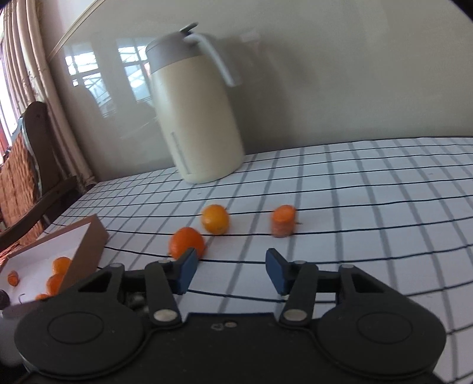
Could you estimate how far the carrot chunk located at (283, 221) is from the camera in m? Return JSON.
Answer:
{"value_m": 0.211}
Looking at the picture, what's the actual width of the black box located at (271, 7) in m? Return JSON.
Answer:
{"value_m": null}
Can you see the box? Return JSON.
Answer:
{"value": true}
